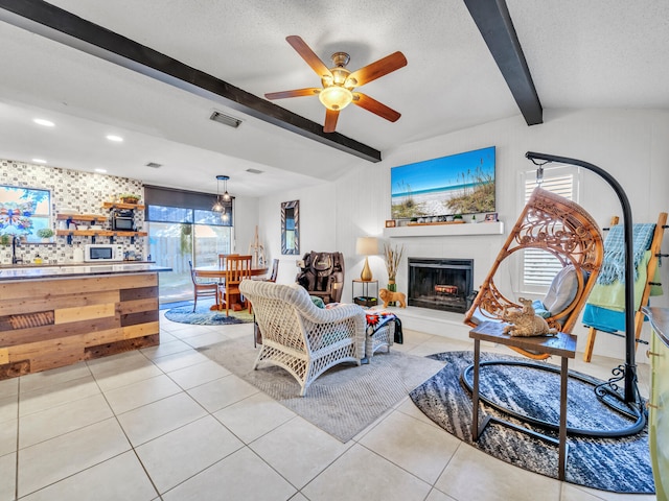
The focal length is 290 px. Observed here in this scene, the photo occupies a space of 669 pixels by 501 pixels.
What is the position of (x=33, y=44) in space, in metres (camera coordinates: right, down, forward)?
(-2.42, -1.66, 2.35)

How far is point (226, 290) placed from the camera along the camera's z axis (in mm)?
5246

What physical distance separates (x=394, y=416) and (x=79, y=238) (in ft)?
20.3

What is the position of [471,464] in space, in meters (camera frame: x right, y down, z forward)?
(0.80, 1.25, 1.69)

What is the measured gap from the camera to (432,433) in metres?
1.97

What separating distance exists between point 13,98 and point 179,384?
320 cm

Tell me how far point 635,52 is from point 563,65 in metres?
0.47

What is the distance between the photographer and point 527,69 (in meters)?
2.74

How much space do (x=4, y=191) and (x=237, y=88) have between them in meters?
4.52

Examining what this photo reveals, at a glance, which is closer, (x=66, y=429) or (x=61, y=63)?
(x=66, y=429)

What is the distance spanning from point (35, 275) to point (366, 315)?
3320 mm

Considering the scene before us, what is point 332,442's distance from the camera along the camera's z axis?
188cm

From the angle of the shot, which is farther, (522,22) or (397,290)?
(397,290)

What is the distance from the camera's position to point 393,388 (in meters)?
2.57

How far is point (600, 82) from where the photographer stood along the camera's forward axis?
9.18 ft

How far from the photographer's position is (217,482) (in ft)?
5.11

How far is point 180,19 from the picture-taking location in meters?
2.22

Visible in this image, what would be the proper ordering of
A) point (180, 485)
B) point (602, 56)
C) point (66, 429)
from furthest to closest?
point (602, 56), point (66, 429), point (180, 485)

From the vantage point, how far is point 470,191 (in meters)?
4.22

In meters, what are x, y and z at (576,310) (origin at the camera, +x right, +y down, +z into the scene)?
(1.88, 0.47, 2.27)

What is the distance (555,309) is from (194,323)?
4676 mm

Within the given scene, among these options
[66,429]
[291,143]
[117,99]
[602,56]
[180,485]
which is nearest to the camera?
[180,485]

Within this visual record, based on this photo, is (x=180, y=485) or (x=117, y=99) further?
(x=117, y=99)
